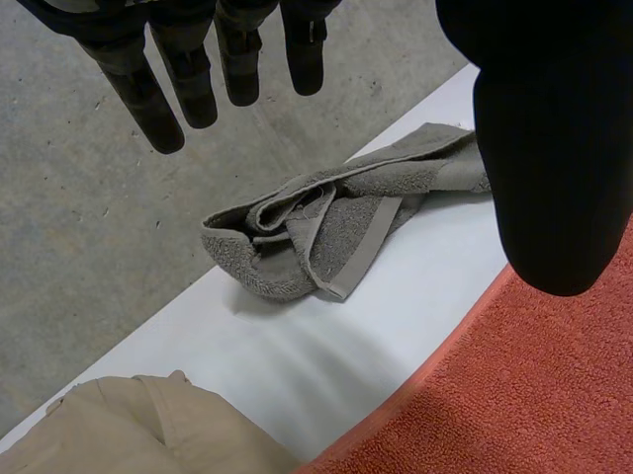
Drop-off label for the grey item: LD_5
How far into the scene is the point located at (147, 425), counting from the camera, in inches? Digits only. -> 9.6
So how far away from us is point (235, 349) in this picture, in inches? Digits only. -> 14.3
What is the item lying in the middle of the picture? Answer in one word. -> Towel
How far is point (21, 210) located from point (348, 107), in inches? Digits only. -> 19.1
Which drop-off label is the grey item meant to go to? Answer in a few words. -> LD_5
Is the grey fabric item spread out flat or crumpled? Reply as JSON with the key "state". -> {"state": "crumpled"}
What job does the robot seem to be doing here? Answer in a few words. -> Handling or folding towels
Please compute the straight-line distance between point (290, 259) and the point located at (147, 425). Report lengths in inches. Digits only. -> 7.3
